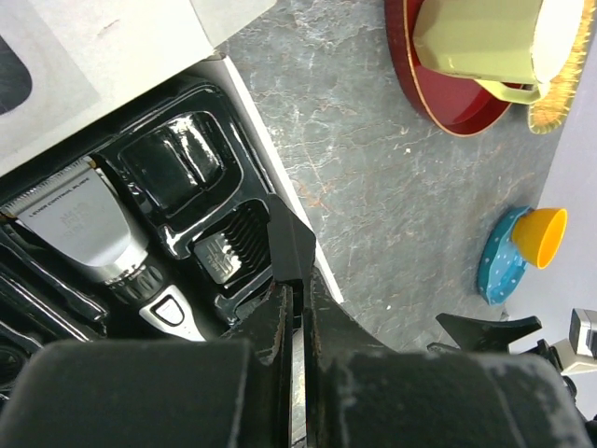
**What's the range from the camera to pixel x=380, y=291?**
17.7 inches.

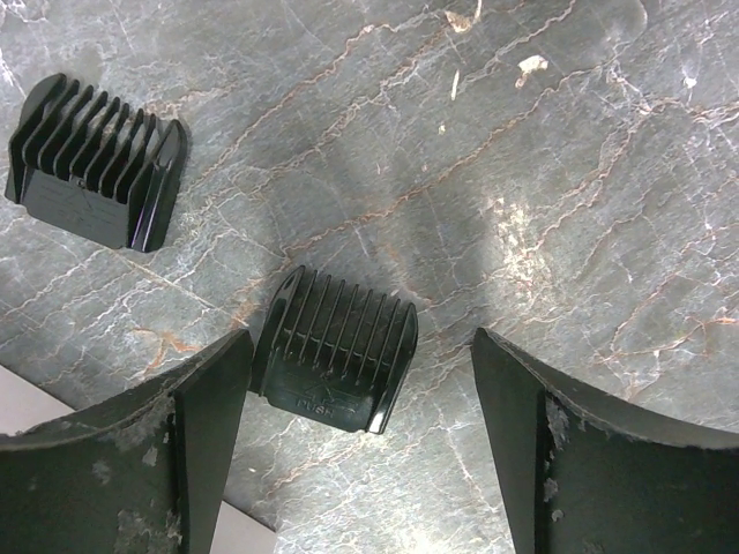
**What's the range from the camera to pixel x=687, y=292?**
5.7 inches.

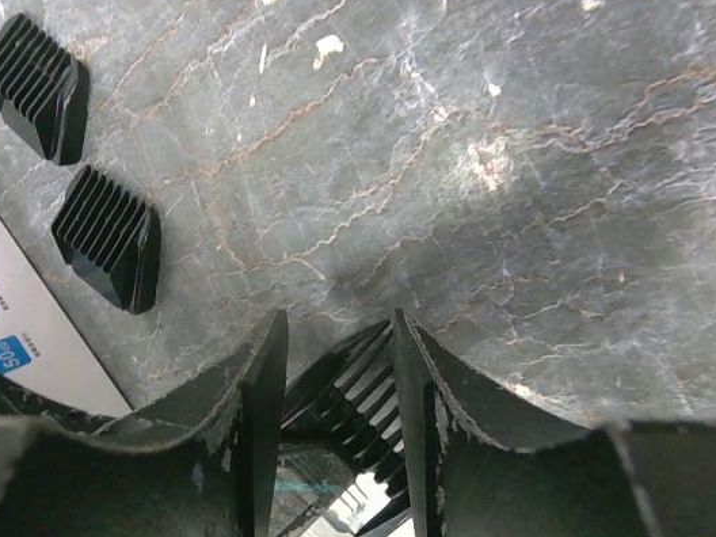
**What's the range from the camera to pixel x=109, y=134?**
7.8 inches.

